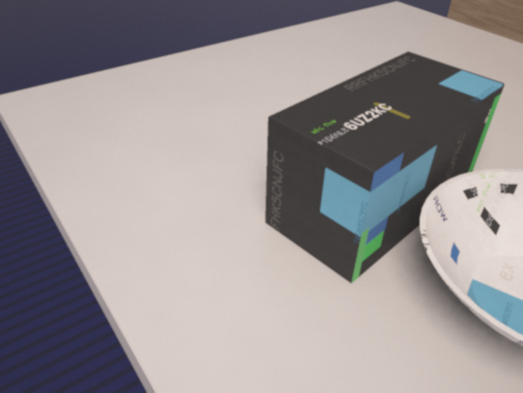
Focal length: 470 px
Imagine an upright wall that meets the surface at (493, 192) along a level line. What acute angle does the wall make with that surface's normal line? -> 50 degrees
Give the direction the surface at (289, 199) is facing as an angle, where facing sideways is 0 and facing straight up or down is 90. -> 0 degrees
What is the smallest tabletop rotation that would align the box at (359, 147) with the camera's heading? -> 45 degrees
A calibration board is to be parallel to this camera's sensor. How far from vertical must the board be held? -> 39 degrees
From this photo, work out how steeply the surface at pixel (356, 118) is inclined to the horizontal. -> 0 degrees
